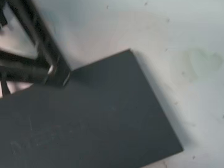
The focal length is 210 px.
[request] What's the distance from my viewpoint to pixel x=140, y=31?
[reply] Approximately 266 mm.
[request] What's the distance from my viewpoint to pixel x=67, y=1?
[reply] Approximately 286 mm.
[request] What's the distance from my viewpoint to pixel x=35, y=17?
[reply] Approximately 124 mm.
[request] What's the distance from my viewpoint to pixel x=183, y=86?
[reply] Approximately 233 mm.
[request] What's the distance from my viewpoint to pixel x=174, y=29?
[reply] Approximately 269 mm.
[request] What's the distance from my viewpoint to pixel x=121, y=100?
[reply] Approximately 190 mm.
